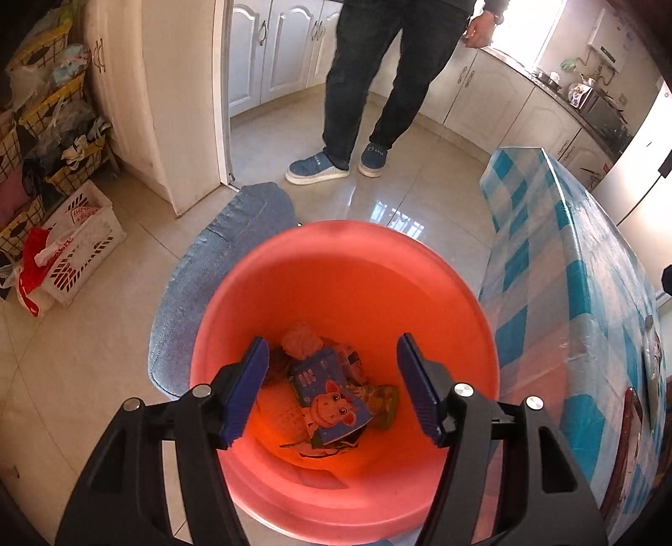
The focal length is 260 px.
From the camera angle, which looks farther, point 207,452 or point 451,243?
point 451,243

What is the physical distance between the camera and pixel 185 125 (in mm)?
557

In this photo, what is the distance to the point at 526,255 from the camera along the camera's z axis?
23.7cm

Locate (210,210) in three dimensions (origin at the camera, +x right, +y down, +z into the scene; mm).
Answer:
(-420, -220, 796)

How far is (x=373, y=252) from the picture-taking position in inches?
7.83

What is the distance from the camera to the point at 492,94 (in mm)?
1069

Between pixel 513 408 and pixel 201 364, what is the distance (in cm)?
14.4

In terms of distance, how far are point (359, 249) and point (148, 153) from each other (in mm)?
772

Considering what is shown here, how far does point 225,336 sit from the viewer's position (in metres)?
0.145

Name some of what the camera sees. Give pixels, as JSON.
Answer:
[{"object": "white crate", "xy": [84, 243]}, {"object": "dark counter", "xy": [558, 92]}]

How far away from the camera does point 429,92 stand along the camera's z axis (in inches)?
50.83

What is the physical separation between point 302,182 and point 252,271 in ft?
2.821

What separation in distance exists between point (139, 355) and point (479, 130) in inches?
80.74

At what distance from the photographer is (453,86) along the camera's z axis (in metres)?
1.175

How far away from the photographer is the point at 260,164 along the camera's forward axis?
96.4 cm

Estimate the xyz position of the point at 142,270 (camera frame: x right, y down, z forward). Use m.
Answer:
(-0.587, -0.012, 0.636)

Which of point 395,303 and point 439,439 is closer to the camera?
point 439,439

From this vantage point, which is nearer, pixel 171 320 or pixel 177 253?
pixel 171 320
